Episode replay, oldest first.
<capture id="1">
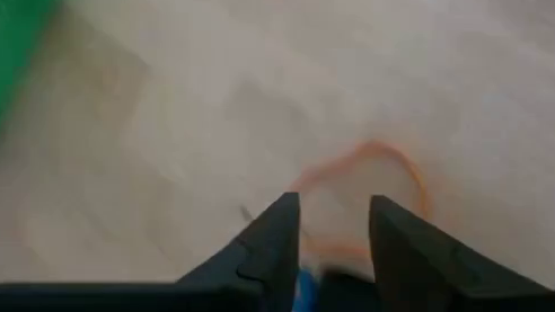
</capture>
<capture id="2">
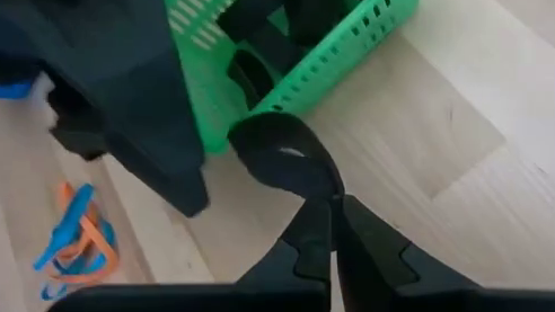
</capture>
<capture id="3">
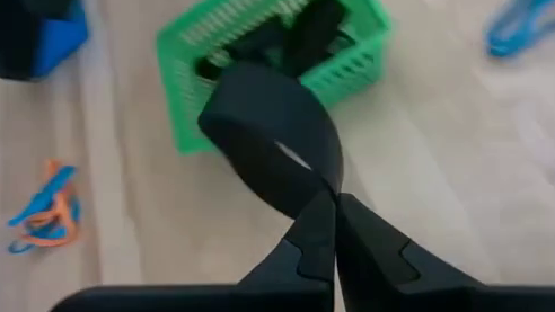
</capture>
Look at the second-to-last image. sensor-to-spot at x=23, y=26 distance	0.100 m
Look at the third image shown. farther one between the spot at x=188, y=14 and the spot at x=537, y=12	the spot at x=188, y=14
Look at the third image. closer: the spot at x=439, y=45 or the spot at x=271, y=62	the spot at x=439, y=45
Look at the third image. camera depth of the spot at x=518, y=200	0.190 m
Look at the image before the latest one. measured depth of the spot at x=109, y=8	0.111 m
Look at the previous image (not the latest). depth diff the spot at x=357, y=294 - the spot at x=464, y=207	-0.100 m
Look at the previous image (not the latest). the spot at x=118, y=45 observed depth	0.111 m
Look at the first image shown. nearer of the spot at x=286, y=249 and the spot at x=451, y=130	the spot at x=286, y=249
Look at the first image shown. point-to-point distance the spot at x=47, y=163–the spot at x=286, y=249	0.219 m
